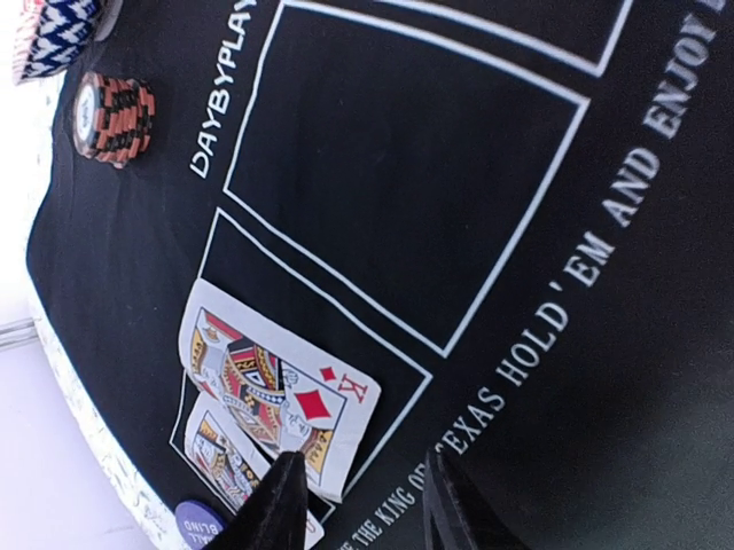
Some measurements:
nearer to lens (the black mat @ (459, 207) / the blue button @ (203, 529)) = black mat
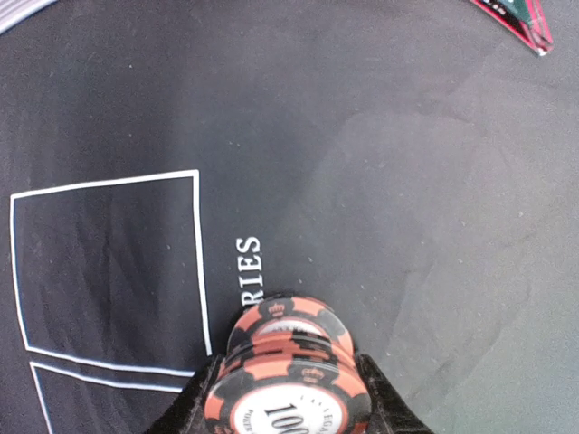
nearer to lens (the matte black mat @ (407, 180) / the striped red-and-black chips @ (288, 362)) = striped red-and-black chips
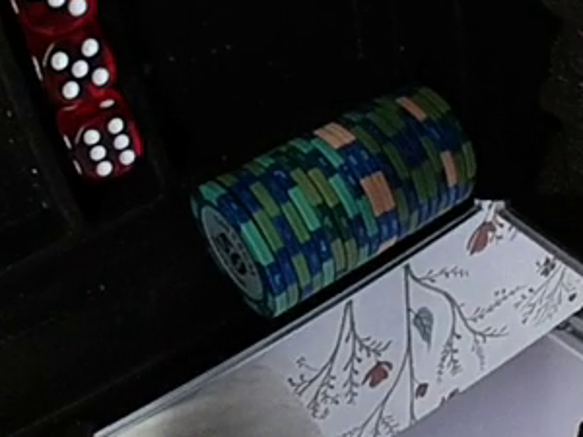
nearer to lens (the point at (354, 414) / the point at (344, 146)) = point at (344, 146)
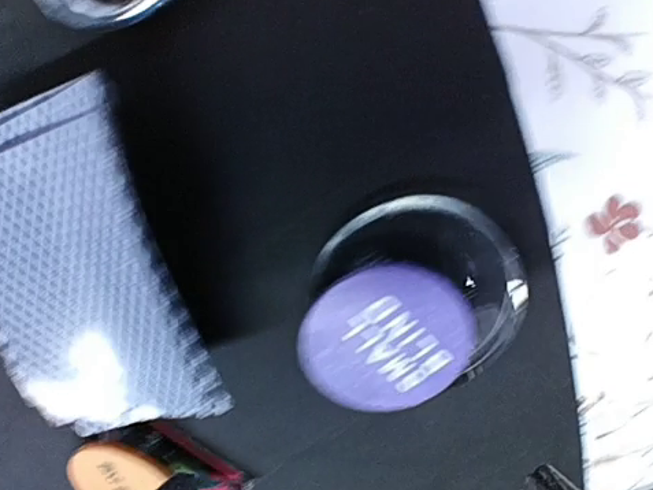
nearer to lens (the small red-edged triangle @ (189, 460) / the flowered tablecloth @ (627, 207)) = flowered tablecloth
